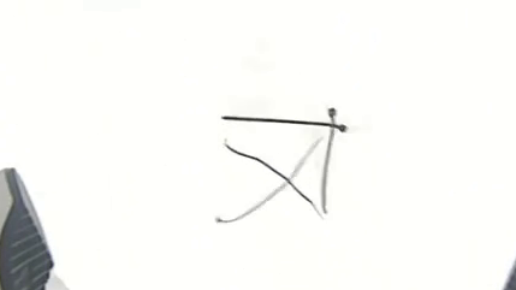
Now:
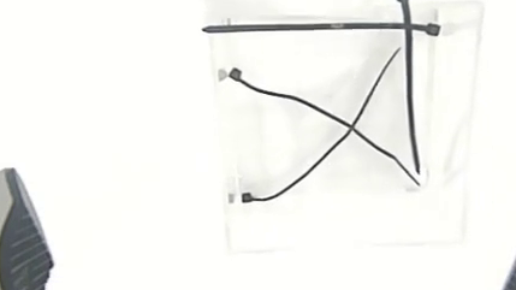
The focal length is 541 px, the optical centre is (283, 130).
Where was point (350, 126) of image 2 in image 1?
[288, 180]
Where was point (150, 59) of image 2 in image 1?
[169, 124]
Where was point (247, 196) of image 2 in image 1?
[215, 220]
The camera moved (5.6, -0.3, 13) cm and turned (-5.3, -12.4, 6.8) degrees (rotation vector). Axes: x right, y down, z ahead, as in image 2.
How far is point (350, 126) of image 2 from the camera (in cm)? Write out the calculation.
Match in image 1: (288, 180)
Lens distortion: small
With the camera's turn undone = (288, 180) rotated by (5.3, 12.4, -6.8) degrees = (410, 122)
Shift in x = 410 - 350 = 60 px
Pixels from centre = 410 - 283 = 127 px
Depth = (focal length * move right - pixels from centre * move ahead) / shift = (541 * 5.6 - 127 * 13) / 60 = (3029.6 - 1651) / 60 = 1378.6 / 60 = 23.0 cm
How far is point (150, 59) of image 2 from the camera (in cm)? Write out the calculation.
Match in image 1: (169, 124)
Lens distortion: small
With the camera's turn undone = (169, 124) rotated by (5.3, 12.4, -6.8) degrees = (284, 81)
Shift in x = 284 - 150 = 134 px
Pixels from centre = 284 - 283 = 1 px
Depth = (focal length * move right - pixels from centre * move ahead) / shift = (541 * 5.6 - 1 * 13) / 134 = (3029.6 - 13) / 134 = 3016.6 / 134 = 22.5 cm
